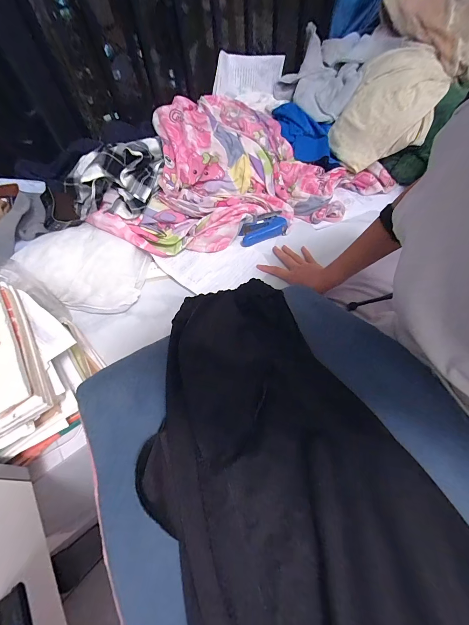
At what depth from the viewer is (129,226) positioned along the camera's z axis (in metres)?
0.612

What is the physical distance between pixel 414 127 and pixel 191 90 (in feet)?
1.994

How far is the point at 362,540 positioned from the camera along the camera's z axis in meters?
0.232

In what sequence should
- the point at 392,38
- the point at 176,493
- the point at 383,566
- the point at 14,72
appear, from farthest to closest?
the point at 392,38, the point at 14,72, the point at 176,493, the point at 383,566

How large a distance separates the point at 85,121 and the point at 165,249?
1.194 ft

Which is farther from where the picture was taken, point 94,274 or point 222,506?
point 94,274

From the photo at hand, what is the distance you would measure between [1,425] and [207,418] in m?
0.234

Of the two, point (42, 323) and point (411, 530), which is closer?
point (411, 530)

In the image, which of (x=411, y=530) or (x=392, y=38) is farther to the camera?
(x=392, y=38)

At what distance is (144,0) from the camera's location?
2.018 ft

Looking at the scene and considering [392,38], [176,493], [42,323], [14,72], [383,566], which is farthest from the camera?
[392,38]

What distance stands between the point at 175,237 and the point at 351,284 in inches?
16.62

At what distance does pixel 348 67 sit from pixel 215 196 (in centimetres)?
58.9

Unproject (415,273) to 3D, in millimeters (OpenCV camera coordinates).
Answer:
(190, -41, 287)

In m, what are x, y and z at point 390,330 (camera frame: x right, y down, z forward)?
(0.250, 0.029, 0.440)

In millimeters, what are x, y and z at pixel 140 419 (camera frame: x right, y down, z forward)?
(-118, 134, 344)

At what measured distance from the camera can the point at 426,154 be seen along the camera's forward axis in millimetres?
702

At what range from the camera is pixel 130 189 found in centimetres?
62.7

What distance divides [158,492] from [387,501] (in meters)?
0.213

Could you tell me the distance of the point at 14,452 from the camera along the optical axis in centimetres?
37.7

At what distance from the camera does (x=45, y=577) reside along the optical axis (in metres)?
0.319

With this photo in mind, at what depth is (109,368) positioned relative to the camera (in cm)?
42.0

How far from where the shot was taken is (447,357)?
29.5 centimetres
